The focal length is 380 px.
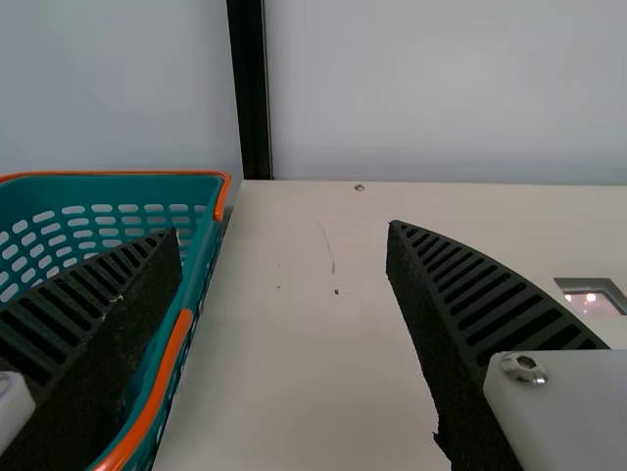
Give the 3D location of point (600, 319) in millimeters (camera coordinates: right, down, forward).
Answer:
(284, 89, 375)

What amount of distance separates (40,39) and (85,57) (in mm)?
55

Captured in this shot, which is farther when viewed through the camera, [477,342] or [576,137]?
[576,137]

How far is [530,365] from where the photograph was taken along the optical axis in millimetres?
69

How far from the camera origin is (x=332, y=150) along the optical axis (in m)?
0.582

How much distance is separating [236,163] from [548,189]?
0.468m

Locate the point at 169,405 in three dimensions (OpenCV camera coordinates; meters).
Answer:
(-0.114, 0.140, 0.302)

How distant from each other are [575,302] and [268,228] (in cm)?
34.8

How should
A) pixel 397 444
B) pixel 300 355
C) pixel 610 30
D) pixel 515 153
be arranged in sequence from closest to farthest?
pixel 397 444 < pixel 300 355 < pixel 610 30 < pixel 515 153

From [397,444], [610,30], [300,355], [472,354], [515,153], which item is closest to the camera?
[472,354]

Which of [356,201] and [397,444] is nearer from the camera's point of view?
[397,444]

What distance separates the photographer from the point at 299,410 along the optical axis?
0.303 m

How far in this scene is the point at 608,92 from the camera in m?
0.530

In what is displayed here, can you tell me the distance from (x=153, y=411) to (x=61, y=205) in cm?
38.5

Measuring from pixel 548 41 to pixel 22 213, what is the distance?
2.299 ft

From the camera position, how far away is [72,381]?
0.248 ft

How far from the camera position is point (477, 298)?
3.63 inches

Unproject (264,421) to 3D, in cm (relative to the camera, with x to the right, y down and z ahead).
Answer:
(-3.9, 14.9, 29.5)

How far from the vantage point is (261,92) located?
500 mm

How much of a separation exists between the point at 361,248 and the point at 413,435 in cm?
21.1

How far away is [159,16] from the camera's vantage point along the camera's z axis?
1.557ft

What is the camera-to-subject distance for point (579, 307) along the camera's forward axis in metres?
0.389

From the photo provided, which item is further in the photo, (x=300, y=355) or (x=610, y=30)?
(x=610, y=30)
